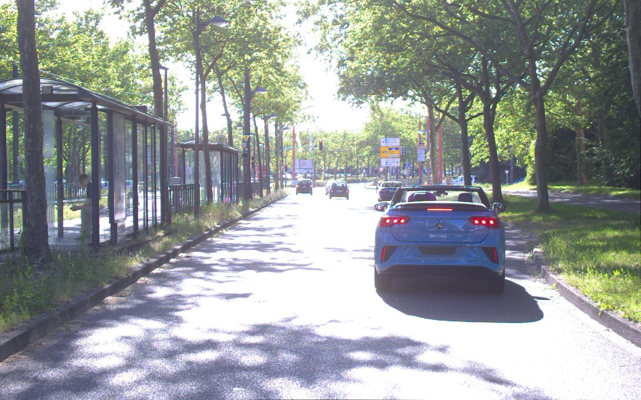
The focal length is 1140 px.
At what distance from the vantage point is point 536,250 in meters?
24.6

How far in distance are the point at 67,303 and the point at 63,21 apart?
178 feet

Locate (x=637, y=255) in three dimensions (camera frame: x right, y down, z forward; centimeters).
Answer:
(551, 102, 1976)

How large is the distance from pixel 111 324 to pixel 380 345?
115 inches

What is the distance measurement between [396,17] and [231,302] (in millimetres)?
32233

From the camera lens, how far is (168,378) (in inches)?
342

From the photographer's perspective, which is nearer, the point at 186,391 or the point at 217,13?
the point at 186,391

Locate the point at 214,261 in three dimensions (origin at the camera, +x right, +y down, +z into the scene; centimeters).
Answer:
(-185, 117, 2043)

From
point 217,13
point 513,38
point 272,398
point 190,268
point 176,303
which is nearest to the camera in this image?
point 272,398

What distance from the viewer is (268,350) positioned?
397 inches

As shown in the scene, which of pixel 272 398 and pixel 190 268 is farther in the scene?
pixel 190 268

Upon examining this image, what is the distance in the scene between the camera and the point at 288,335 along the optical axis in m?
11.1

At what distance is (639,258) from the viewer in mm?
19040

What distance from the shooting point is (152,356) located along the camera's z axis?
974 centimetres

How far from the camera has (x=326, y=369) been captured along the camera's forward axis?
9166mm

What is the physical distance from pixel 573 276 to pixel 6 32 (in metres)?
38.8

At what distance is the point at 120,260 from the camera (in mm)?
16167

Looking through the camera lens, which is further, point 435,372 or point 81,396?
point 435,372

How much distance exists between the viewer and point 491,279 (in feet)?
49.0

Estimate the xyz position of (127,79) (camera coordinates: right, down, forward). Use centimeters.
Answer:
(-1317, -801, 7906)

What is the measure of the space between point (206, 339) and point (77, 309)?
190 cm

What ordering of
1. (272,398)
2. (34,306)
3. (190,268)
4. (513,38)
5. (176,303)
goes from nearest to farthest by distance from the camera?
(272,398), (34,306), (176,303), (190,268), (513,38)

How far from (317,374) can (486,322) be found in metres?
3.87
